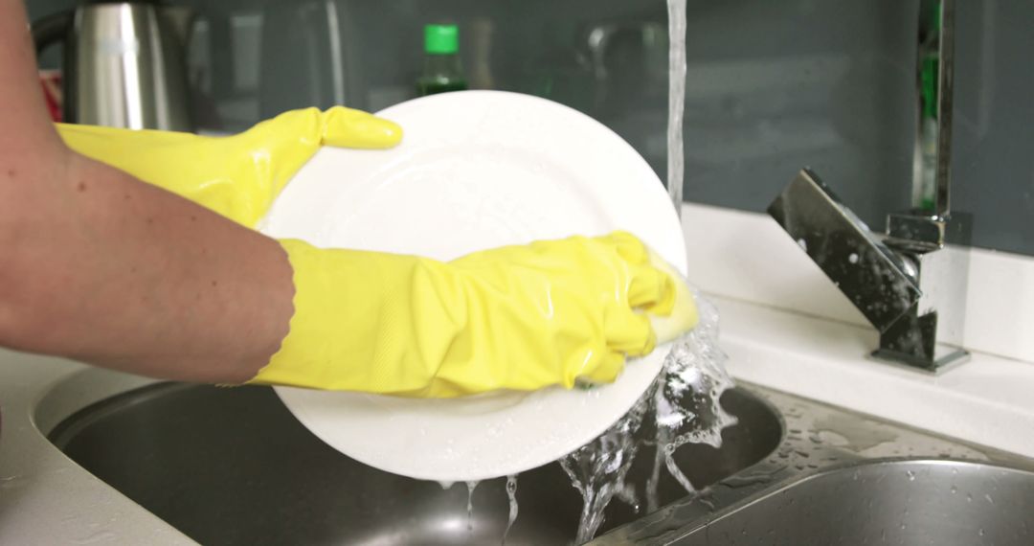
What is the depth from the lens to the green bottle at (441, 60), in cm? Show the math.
Opposite edges: (441, 23), (441, 93)
Physical span across the view: about 10.0 cm
Span in pixels = 93 - 23 = 70 px
Focal length: about 1000 px
Distance from the camera = focal length * physical span / span in pixels = 1000 * 10.0 / 70 = 142.9 cm
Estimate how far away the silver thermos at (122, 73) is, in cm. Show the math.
Opposite edges: (31, 27), (192, 27)
Physical span across the view: about 27.5 cm
Span in pixels = 192 - 31 = 161 px
Distance from the camera = focal length * physical span / span in pixels = 1000 * 27.5 / 161 = 170.8 cm
